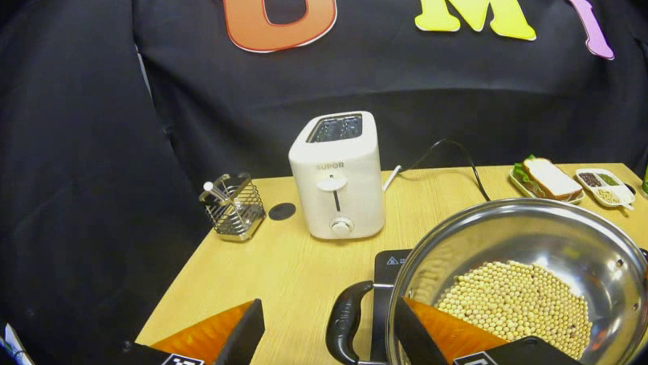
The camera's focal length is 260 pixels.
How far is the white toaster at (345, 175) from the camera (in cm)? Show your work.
True size ≈ 10.8 cm
Edge pixels: (295, 181), (380, 171)
Apparent size = √((380 − 295)² + (181 − 171)²) = 86 px
Distance from the camera = focal length × true size ÷ apparent size = 260 × 10.8 ÷ 86 = 32.7 cm
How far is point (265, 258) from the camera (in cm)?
35.7
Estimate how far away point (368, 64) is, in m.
0.481
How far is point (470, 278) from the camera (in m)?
0.210
